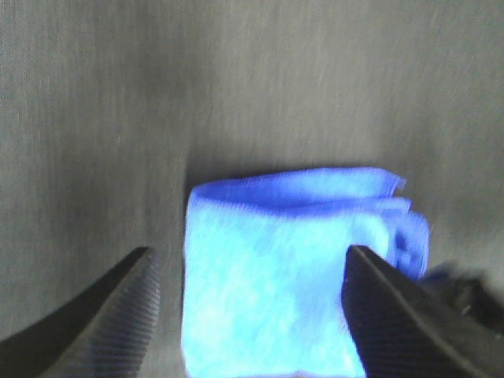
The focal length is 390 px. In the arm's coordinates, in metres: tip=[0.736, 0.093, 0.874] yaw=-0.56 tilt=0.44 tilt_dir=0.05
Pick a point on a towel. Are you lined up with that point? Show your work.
Towel: at (292, 268)
Going straight down, the gripper lands at: (165, 194)
Gap right in the image ≈ 0.072 m
Gap up in the image ≈ -0.045 m
Image right, in the arm's axes = (cos(yaw), sin(yaw)) = (cos(-0.56), sin(-0.56)) = (0.847, -0.531)
Image up, in the arm's axes = (-sin(yaw), cos(yaw)) = (0.531, 0.847)
Move = gap right × image right + gap up × image up = 0.072 × (0.847, -0.531) + (-0.045) × (0.531, 0.847) = (0.037, -0.076) m
Goal = tip + move = (0.736, 0.093) + (0.037, -0.076) = (0.773, 0.017) m
Distance to move = √(0.037² + (-0.076)²) = 0.085 m
Lined up (within 0.02 m)? 0.085 ≥ 0.02, so no
